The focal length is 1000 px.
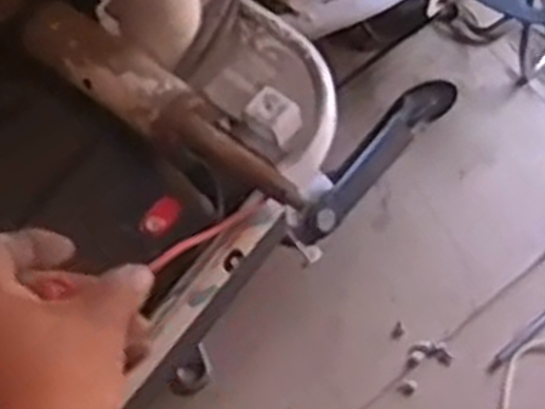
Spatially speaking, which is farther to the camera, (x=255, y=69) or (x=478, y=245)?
(x=478, y=245)

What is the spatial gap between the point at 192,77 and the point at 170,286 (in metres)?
0.139

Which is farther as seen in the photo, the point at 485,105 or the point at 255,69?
the point at 485,105

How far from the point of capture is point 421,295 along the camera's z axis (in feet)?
2.900

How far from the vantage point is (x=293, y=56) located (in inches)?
24.76

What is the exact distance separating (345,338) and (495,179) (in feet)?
0.740

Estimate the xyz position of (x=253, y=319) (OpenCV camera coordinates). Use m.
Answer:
(-0.015, 0.101, 0.892)

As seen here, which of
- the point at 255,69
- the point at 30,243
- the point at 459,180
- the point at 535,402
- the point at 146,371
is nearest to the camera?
the point at 30,243

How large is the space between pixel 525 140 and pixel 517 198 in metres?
0.067

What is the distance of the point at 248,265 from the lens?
91.1 centimetres

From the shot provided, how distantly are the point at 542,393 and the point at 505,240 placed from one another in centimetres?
15.1

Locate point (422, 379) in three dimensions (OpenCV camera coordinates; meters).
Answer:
(0.129, 0.150, 0.855)

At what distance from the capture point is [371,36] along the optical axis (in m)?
0.839

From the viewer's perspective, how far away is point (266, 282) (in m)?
0.904

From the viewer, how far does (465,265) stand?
35.09 inches

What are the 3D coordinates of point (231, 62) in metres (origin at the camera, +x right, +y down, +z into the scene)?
(-0.026, -0.090, 0.634)

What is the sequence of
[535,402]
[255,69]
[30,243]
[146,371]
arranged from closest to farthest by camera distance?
[30,243], [146,371], [255,69], [535,402]

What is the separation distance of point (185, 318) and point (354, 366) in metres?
0.317

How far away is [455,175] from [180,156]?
42.4cm

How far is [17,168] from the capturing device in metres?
0.597

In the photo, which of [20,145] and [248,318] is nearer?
[20,145]

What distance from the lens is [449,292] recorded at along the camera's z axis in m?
0.883

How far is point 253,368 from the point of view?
874mm
